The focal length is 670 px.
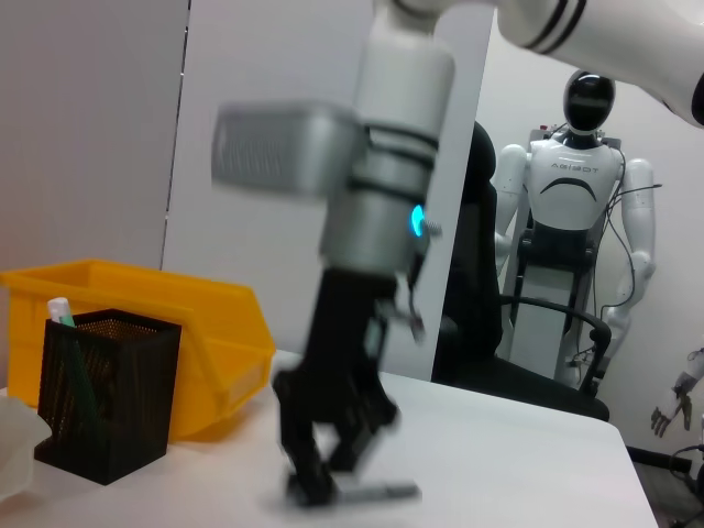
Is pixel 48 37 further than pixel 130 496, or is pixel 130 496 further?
pixel 48 37

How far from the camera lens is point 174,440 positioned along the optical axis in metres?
0.577

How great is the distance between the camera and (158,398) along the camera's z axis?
1.717ft

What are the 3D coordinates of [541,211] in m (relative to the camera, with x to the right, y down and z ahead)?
(0.709, -0.198, 2.425)

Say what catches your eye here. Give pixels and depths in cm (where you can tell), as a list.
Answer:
- black mesh pen holder (105, 397)
- knife (380, 493): 53.1 cm

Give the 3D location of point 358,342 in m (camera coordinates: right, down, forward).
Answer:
(0.009, 0.051, 0.448)

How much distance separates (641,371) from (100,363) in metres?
2.642

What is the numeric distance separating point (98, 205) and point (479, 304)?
4.627 ft

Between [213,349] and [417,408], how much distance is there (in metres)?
0.236

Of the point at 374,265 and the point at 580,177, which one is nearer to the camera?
the point at 374,265

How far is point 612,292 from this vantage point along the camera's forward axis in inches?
103.97

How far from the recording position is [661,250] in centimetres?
263.0

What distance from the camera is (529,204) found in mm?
2455

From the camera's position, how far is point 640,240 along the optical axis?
2.285 meters

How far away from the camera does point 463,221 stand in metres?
1.979

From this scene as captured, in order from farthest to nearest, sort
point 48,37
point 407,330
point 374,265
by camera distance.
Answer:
1. point 407,330
2. point 48,37
3. point 374,265

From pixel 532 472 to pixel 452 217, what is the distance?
0.367 m

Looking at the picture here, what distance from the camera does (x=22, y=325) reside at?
0.588 meters
